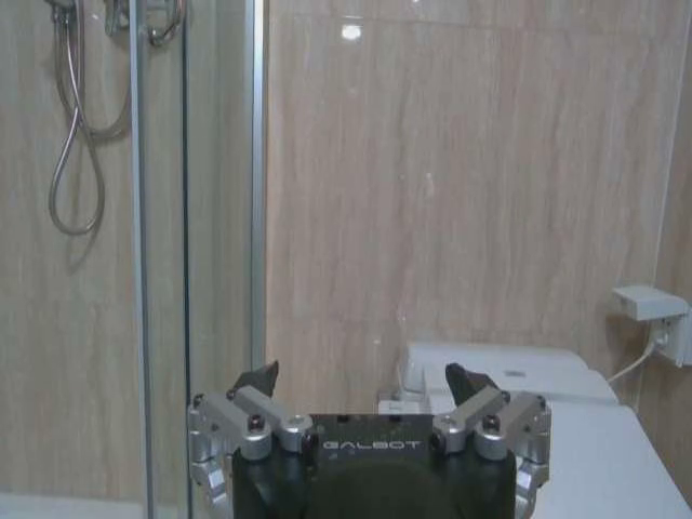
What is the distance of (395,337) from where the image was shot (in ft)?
3.21

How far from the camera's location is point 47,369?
0.99 meters

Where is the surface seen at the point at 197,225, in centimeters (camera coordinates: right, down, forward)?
(-28.4, -5.4, 66.0)

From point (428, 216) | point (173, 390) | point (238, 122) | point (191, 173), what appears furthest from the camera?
point (428, 216)

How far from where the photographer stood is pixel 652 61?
2.928 ft

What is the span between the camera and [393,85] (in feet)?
3.00

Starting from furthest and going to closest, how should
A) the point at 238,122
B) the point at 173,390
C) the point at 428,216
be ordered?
1. the point at 428,216
2. the point at 238,122
3. the point at 173,390

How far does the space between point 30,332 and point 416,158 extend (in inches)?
44.85

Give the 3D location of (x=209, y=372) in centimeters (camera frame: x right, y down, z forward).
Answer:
(-28.3, 16.8, 71.5)

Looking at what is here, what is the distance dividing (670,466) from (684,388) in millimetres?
163

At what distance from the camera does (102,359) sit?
99.3cm

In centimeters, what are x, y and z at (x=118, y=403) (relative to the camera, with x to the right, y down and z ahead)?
(-66.0, 30.4, 100.2)

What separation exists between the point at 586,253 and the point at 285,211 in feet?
2.75

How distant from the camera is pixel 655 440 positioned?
944mm

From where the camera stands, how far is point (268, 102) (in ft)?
3.05

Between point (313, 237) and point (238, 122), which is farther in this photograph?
point (313, 237)

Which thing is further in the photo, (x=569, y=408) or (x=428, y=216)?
(x=428, y=216)

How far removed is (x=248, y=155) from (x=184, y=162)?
11.95 inches

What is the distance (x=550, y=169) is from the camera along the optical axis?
3.070 ft

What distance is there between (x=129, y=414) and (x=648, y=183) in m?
1.53

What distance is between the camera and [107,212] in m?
0.96

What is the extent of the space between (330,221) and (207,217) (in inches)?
13.63

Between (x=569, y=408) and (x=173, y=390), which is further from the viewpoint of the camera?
(x=569, y=408)
